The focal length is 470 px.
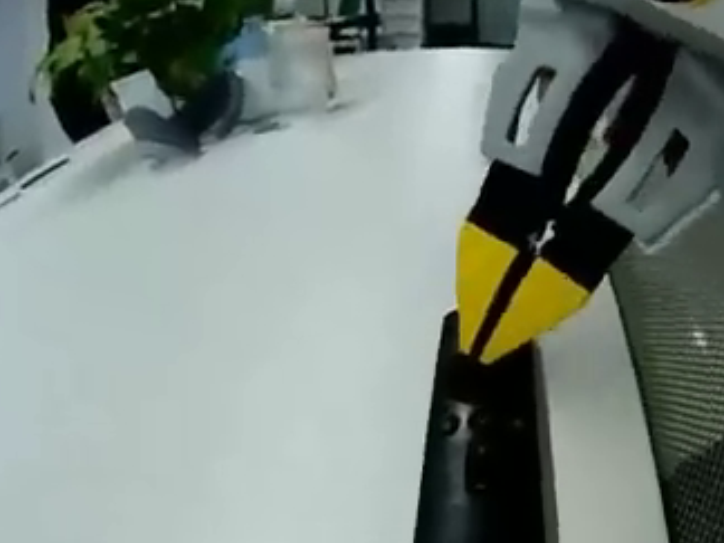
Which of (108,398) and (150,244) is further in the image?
(150,244)

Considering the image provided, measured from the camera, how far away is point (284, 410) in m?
0.192

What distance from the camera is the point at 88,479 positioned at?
0.569ft

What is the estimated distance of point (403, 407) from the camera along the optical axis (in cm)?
18.3

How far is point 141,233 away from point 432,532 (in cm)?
36.5

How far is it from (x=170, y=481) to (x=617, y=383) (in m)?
0.190

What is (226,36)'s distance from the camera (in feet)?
1.971

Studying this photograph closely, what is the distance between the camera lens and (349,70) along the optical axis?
41.69 inches

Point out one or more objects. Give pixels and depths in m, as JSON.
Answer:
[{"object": "potted plant", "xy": [170, 12], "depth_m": 0.551}, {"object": "white table", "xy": [126, 425], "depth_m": 0.198}, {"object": "black remote control", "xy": [479, 492], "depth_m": 0.122}]

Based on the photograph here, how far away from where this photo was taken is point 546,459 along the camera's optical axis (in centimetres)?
14.0

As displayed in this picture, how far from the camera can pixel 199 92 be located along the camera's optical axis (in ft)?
2.036

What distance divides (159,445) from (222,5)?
605 mm

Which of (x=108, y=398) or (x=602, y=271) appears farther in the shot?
(x=108, y=398)

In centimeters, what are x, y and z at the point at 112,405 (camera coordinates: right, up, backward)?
(-13.1, -5.9, -21.1)

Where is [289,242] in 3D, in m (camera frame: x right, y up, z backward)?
(-0.050, 0.020, -0.321)

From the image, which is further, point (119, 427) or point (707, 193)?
point (119, 427)

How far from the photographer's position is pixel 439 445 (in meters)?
0.145

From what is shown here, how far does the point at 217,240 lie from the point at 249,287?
84 mm
